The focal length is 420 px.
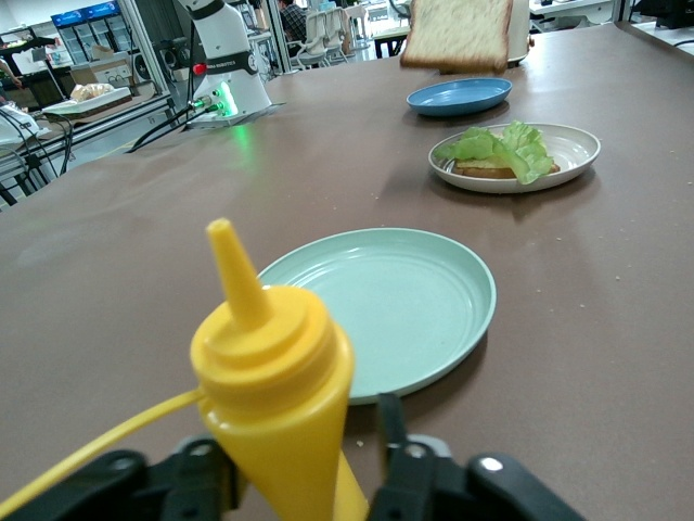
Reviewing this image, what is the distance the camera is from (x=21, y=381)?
13.48 inches

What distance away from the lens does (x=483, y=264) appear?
31.9cm

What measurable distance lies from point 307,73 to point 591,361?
1556 millimetres

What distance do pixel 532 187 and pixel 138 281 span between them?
1.429 feet

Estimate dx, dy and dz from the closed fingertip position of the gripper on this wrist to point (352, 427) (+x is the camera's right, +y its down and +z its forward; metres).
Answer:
(0.013, 0.039, 0.087)

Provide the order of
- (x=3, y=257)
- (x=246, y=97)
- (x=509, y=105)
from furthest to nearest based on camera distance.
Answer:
(x=246, y=97)
(x=509, y=105)
(x=3, y=257)

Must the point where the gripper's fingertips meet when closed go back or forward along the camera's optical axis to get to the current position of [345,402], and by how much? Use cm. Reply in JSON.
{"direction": "back", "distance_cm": 4.7}

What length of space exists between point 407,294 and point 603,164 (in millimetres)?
331

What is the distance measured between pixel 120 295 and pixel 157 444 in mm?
217

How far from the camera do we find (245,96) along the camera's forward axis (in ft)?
3.421

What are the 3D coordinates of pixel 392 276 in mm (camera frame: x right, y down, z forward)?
(37, 12, 365)

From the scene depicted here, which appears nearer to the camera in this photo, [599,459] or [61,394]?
[599,459]

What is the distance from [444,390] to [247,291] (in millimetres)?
196

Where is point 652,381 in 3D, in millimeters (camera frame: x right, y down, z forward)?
(176, 69, 242)

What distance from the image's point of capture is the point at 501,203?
457mm

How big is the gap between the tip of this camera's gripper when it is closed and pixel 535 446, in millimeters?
130

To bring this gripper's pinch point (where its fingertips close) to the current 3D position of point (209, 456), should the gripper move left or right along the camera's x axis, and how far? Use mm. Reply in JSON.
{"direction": "left", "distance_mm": 27}

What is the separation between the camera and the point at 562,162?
0.496 meters

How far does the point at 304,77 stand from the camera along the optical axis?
1508 mm

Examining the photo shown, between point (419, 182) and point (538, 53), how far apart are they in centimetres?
87.6

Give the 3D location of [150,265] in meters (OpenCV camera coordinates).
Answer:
(-0.228, 0.003, 0.477)

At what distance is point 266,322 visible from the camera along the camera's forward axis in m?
0.103

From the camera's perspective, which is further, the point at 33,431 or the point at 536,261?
the point at 536,261

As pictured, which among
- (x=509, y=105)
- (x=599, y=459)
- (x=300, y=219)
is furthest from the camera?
(x=509, y=105)

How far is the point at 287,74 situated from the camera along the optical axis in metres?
1.641

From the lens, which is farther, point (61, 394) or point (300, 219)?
point (300, 219)

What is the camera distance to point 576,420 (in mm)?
230
